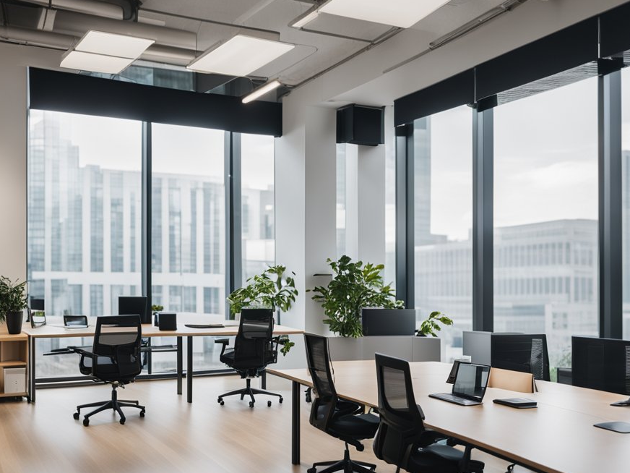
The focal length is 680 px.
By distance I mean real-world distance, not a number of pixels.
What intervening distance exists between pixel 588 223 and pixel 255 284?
4.49 metres

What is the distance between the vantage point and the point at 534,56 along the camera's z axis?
641 cm

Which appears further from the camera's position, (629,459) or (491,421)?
(491,421)

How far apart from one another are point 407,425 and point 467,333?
2852 mm

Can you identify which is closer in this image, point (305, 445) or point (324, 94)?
point (305, 445)

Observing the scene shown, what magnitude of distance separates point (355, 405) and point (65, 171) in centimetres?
582

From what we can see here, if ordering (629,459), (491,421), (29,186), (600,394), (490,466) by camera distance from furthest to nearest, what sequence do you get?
(29,186)
(490,466)
(600,394)
(491,421)
(629,459)

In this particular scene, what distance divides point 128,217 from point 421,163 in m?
4.13

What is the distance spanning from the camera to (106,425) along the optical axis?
21.3ft

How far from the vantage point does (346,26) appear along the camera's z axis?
24.6 feet

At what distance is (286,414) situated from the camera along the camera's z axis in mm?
7214

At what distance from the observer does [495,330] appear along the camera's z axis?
26.3 ft

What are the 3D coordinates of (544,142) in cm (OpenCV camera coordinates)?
(249, -102, 753)

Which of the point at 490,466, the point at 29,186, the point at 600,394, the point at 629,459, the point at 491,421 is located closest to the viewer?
the point at 629,459

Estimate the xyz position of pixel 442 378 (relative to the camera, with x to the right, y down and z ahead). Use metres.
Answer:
(0.93, 1.04, 5.00)

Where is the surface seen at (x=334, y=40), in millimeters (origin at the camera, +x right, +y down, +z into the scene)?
(227, -2274, 7949)

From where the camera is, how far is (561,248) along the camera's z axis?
23.7 ft

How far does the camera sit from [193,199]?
32.2 ft

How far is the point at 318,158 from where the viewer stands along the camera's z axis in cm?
945

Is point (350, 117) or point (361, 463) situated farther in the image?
point (350, 117)

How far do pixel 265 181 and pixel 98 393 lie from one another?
3978 mm

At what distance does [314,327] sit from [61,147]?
164 inches

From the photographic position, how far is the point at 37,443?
18.9 ft
